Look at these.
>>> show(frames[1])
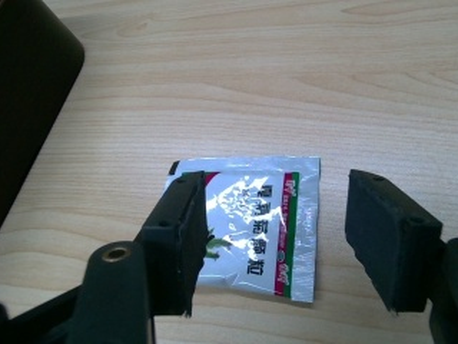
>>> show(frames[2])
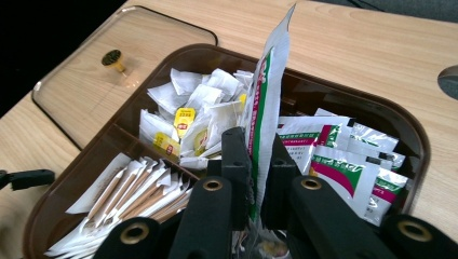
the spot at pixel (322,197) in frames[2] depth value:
63 millimeters.
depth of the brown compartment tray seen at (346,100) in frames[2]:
203 millimeters.
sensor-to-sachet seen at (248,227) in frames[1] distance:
149 millimeters.
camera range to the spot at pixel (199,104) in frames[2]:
234 millimeters.
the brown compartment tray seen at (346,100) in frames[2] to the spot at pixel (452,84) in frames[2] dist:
143 millimeters.
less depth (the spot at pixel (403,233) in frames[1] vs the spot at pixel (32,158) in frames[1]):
The spot at pixel (403,233) in frames[1].
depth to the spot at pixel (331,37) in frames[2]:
307 millimeters.
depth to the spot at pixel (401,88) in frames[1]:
160 millimeters.
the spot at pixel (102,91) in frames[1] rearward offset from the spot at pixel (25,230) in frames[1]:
36 millimeters.
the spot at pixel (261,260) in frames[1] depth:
140 millimeters.
